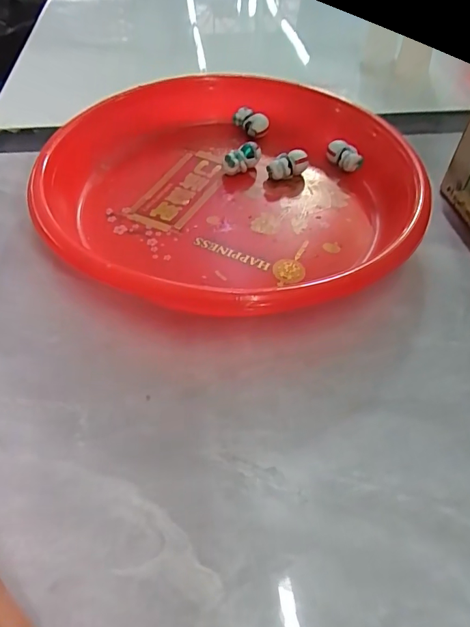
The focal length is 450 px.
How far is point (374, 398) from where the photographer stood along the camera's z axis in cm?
17.9

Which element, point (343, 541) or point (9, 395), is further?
point (9, 395)

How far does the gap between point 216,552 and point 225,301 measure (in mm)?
85

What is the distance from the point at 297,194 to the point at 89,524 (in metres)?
0.196

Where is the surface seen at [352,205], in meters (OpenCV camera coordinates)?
(0.066, -0.061, 0.256)

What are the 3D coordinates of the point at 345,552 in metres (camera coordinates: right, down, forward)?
(0.035, 0.075, 0.143)

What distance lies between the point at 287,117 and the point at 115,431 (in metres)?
0.223

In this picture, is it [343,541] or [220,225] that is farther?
[220,225]

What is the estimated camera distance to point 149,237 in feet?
0.758

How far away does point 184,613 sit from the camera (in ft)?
0.433

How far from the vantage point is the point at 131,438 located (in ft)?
0.545

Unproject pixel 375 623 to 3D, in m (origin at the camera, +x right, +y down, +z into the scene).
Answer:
(0.041, 0.090, 0.132)

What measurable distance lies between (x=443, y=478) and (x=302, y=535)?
0.179 ft

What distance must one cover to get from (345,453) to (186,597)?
71 millimetres

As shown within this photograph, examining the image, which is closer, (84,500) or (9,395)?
(84,500)

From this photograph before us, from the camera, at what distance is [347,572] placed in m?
0.139

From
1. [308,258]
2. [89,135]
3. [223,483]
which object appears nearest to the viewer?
[223,483]

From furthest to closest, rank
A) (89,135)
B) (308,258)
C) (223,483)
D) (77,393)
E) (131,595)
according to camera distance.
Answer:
(89,135) → (308,258) → (77,393) → (223,483) → (131,595)

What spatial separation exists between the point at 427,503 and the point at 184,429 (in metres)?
0.088

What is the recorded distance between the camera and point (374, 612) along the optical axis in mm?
133

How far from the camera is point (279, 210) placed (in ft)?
0.821

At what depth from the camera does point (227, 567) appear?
140 mm

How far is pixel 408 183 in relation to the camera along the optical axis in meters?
0.227
